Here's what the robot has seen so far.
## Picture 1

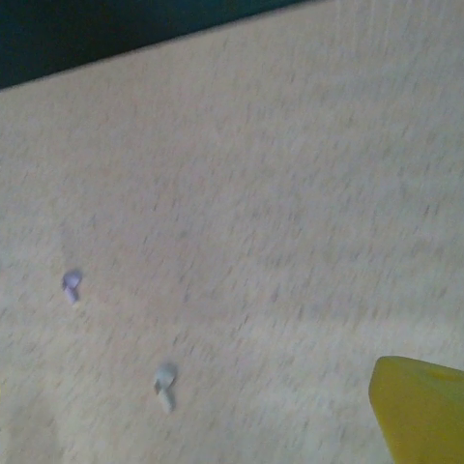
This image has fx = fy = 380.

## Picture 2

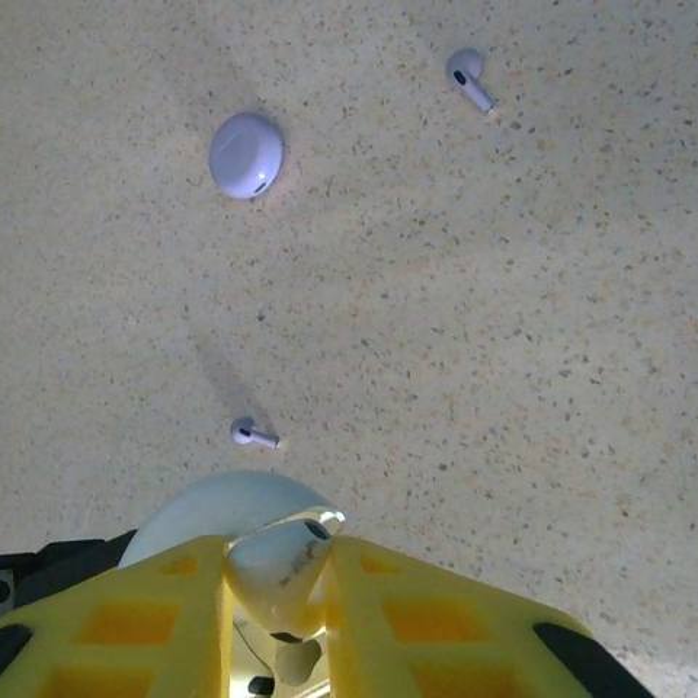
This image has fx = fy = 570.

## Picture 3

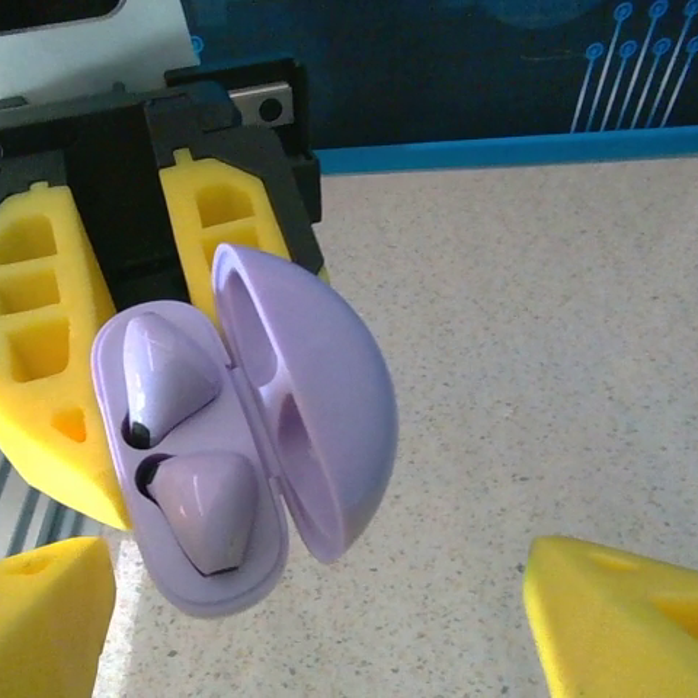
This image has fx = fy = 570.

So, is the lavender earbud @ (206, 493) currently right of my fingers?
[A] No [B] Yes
[A]

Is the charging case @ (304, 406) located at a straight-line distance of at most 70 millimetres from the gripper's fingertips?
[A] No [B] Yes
[B]

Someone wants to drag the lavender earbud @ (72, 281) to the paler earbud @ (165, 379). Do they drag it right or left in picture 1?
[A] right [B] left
[A]

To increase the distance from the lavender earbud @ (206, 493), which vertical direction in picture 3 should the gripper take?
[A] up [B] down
[B]

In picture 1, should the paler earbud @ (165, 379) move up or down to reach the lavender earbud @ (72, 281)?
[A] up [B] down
[A]

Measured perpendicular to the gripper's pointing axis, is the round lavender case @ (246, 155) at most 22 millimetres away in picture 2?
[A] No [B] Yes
[A]

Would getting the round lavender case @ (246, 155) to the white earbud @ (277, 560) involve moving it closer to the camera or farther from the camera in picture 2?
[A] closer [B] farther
[A]

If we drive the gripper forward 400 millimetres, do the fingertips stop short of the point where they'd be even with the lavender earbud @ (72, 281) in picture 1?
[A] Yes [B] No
[B]

